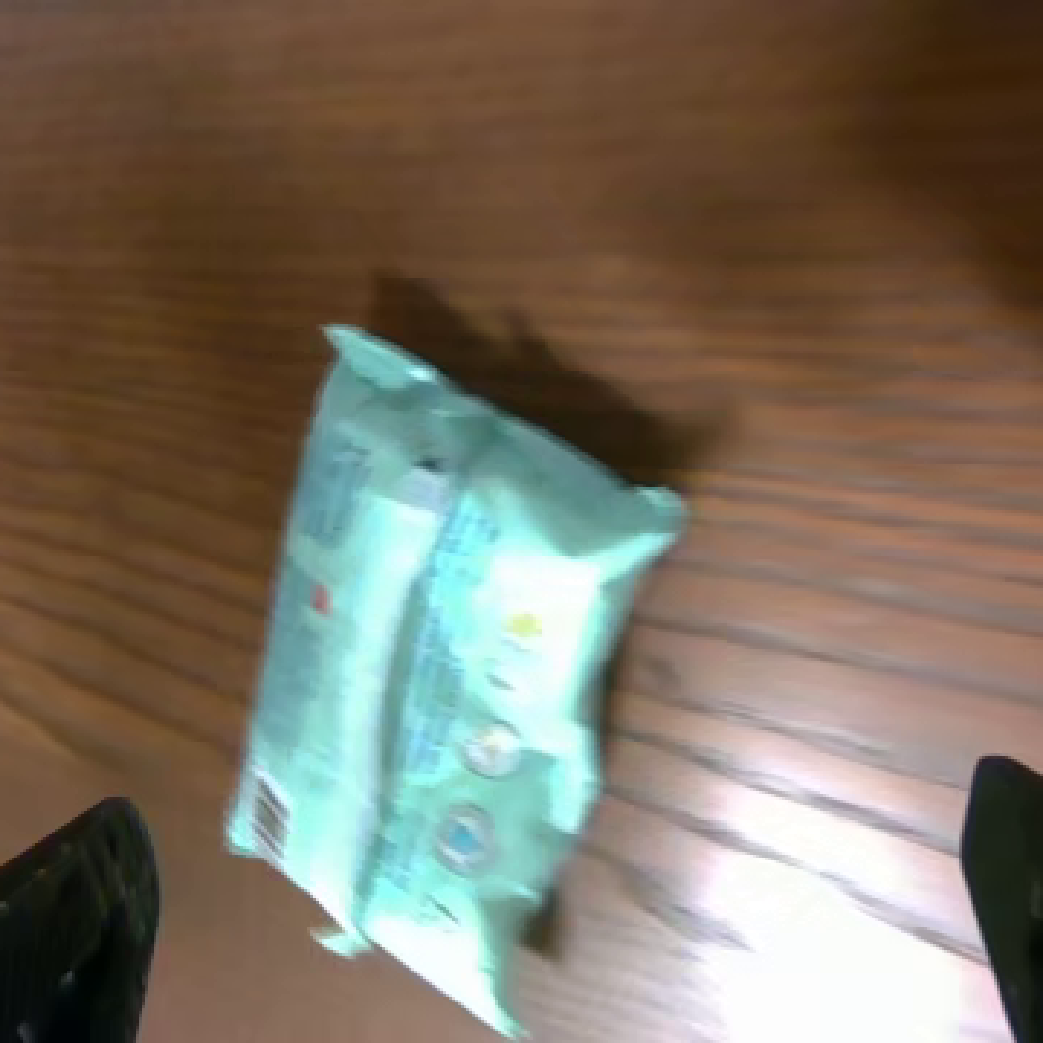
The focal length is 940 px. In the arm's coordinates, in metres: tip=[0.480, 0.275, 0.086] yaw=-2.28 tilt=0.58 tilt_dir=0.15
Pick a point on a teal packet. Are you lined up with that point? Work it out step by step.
Teal packet: at (473, 546)
Where the gripper would land: (752, 675)
Error right in the image ≈ -0.040 m
Error up in the image ≈ 0.025 m
Image right, in the arm's axes = (cos(yaw), sin(yaw)) = (cos(-2.28), sin(-2.28)) = (-0.651, -0.759)
Image up, in the arm's axes = (-sin(yaw), cos(yaw)) = (0.759, -0.651)
Move = error right × image right + error up × image up = -0.040 × (-0.651, -0.759) + 0.025 × (0.759, -0.651) = (0.045, 0.014) m
Target = tip + move = (0.480, 0.275) + (0.045, 0.014) = (0.525, 0.289) m
Length of the move = √(0.045² + 0.014²) = 0.047 m
Lined up (within 0.02 m)? 0.047 ≥ 0.02, so no
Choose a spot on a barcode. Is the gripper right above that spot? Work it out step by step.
Barcode: at (267, 806)
Where the gripper would land: (752, 675)
Error right in the image ≈ -0.092 m
Error up in the image ≈ -0.031 m
Image right, in the arm's axes = (cos(yaw), sin(yaw)) = (cos(-2.28), sin(-2.28)) = (-0.651, -0.759)
Image up, in the arm's axes = (-sin(yaw), cos(yaw)) = (0.759, -0.651)
Move = error right × image right + error up × image up = -0.092 × (-0.651, -0.759) + (-0.031) × (0.759, -0.651) = (0.036, 0.090) m
Target = tip + move = (0.480, 0.275) + (0.036, 0.090) = (0.516, 0.365) m
Length of the move = √(0.036² + 0.090²) = 0.097 m
Lined up (within 0.02 m)? 0.097 ≥ 0.02, so no
